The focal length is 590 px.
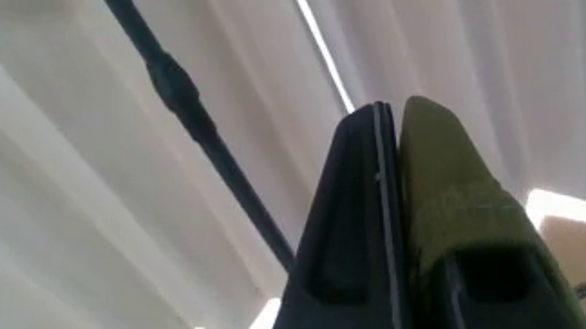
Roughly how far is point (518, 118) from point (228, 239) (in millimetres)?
567

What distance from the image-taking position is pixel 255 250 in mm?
1127

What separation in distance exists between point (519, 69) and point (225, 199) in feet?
1.74

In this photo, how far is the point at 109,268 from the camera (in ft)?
3.76

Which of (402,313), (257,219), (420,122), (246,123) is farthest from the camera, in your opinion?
(246,123)

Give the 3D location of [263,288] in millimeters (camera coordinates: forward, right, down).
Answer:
(1246, -62, 252)

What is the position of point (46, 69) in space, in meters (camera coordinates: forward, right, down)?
(0.808, -0.323, -0.126)

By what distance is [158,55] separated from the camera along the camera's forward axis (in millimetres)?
516

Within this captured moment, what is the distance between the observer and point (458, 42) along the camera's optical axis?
0.85 meters

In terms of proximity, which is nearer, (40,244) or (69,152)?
(69,152)

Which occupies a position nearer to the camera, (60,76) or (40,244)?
(60,76)

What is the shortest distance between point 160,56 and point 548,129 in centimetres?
75.4

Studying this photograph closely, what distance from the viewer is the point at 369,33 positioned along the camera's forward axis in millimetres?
844

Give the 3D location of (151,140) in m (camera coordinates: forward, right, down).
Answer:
(0.933, -0.217, -0.040)

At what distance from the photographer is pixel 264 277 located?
3.963 ft

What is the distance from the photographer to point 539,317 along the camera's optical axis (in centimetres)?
7.9

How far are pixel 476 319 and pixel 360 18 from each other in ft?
2.56

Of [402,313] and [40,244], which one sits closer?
[402,313]

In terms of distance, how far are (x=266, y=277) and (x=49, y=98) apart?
560mm

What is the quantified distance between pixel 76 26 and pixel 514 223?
79.5 centimetres

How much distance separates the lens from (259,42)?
844mm

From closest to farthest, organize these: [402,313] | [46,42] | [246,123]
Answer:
[402,313] → [46,42] → [246,123]

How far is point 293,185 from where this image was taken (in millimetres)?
1060
